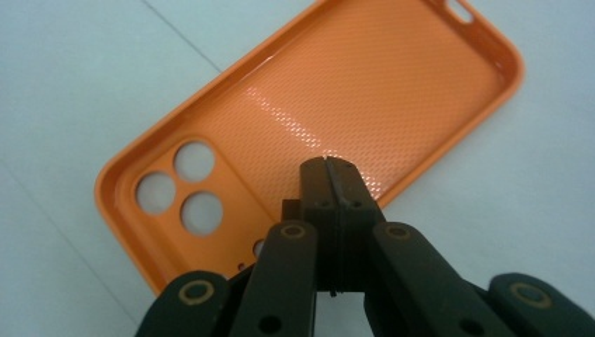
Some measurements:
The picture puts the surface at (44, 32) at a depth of 137 millimetres.
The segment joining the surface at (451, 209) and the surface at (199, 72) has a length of 113 millimetres.
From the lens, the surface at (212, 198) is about 119 millimetres away.
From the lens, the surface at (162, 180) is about 122 millimetres away.
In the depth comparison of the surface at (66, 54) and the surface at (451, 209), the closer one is the surface at (451, 209).
